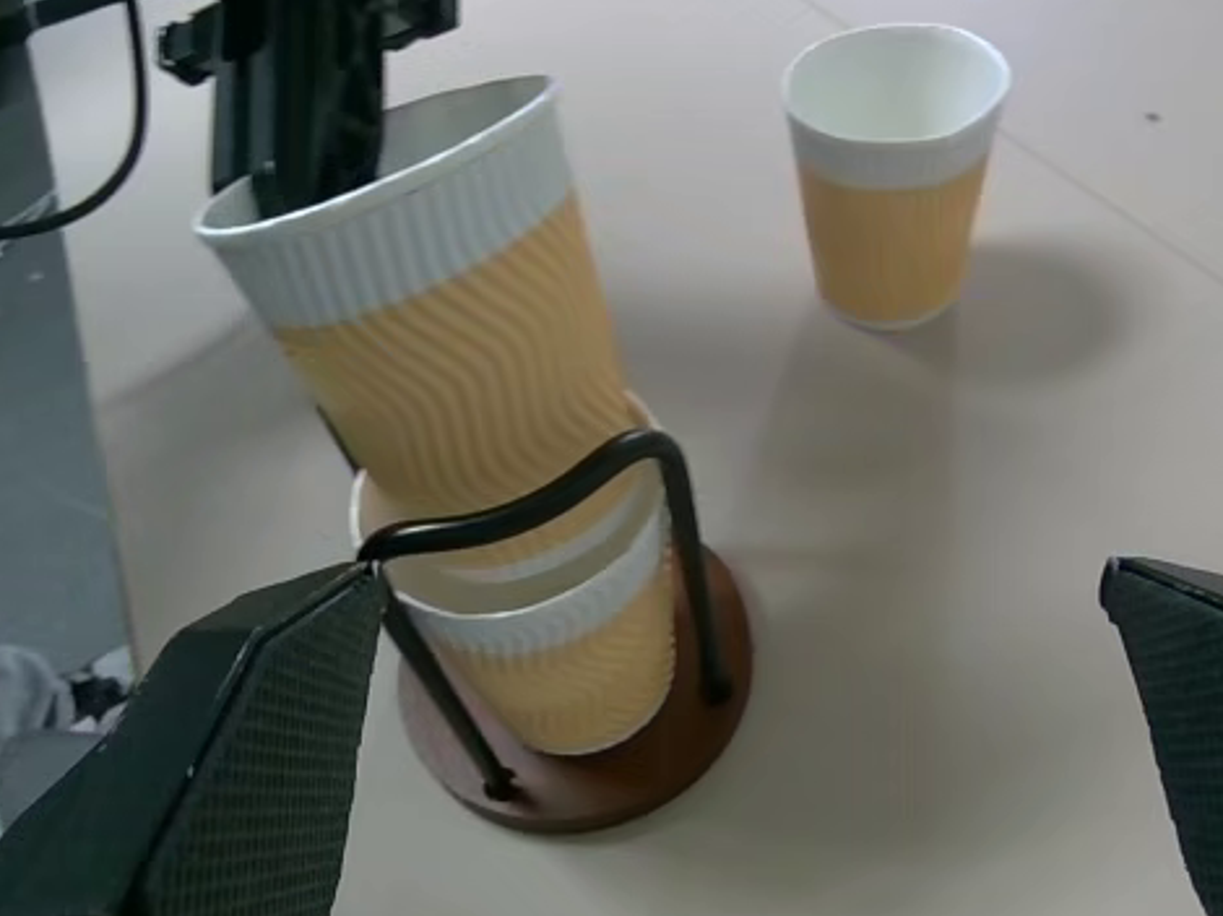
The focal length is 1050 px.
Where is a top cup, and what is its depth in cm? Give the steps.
Pixel: (893, 107)
Endpoints: (841, 314), (911, 26)
Size in the image = √((911 - 841)² + (314 - 26)²) = 296 px
Actual size ≈ 10.1 cm
Depth = focal length × actual size / size in the image = 1050 × 10.1 / 296 = 35.8 cm
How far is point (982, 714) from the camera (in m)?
0.288
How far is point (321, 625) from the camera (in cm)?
8.6
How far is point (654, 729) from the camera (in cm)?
28.8
